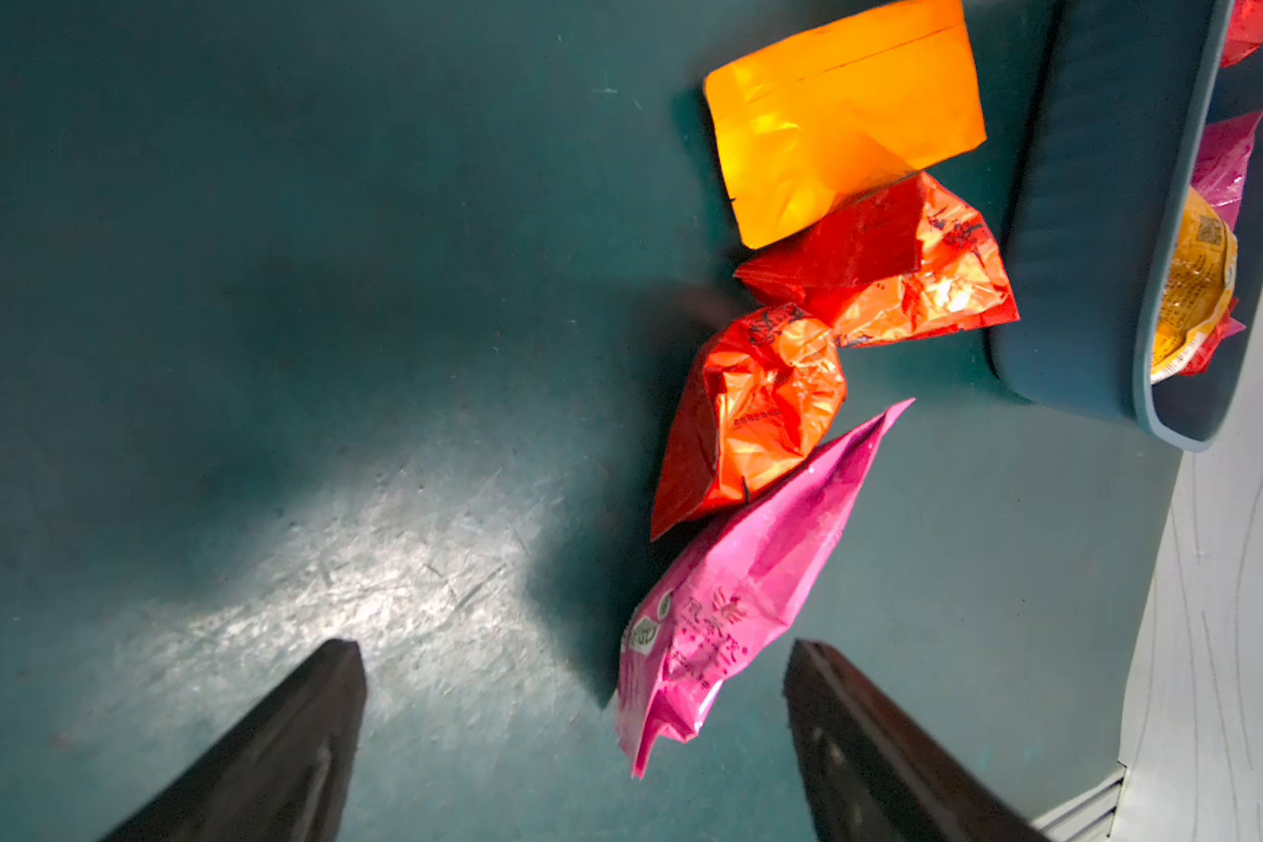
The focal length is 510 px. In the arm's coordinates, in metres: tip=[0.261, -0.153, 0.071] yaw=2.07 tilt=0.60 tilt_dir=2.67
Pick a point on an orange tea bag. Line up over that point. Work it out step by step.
Orange tea bag: at (851, 105)
Spot straight below the gripper: (473, 541)
Error right in the image ≈ 0.127 m
Error up in the image ≈ 0.127 m
Image right, in the arm's axes = (cos(yaw), sin(yaw)) = (cos(2.07), sin(2.07)) = (-0.479, 0.878)
Image up, in the arm's axes = (-sin(yaw), cos(yaw)) = (-0.878, -0.479)
Move = error right * image right + error up * image up = 0.127 * (-0.479, 0.878) + 0.127 * (-0.878, -0.479) = (-0.172, 0.051) m
Goal = tip + move = (0.261, -0.153) + (-0.172, 0.051) = (0.089, -0.102) m
Length of the move = sqrt((-0.172)^2 + 0.051^2) = 0.179 m
Lined up before the move (within 0.02 m)? 0.179 >= 0.02, so no
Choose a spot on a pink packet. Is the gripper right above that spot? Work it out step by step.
Pink packet: at (729, 596)
Spot straight below the gripper: (473, 541)
Error right in the image ≈ 0.065 m
Error up in the image ≈ -0.016 m
Image right, in the arm's axes = (cos(yaw), sin(yaw)) = (cos(2.07), sin(2.07)) = (-0.479, 0.878)
Image up, in the arm's axes = (-sin(yaw), cos(yaw)) = (-0.878, -0.479)
Move = error right * image right + error up * image up = 0.065 * (-0.479, 0.878) + (-0.016) * (-0.878, -0.479) = (-0.017, 0.065) m
Goal = tip + move = (0.261, -0.153) + (-0.017, 0.065) = (0.244, -0.088) m
Length of the move = sqrt((-0.017)^2 + 0.065^2) = 0.067 m
Lined up (within 0.02 m)? 0.067 >= 0.02, so no
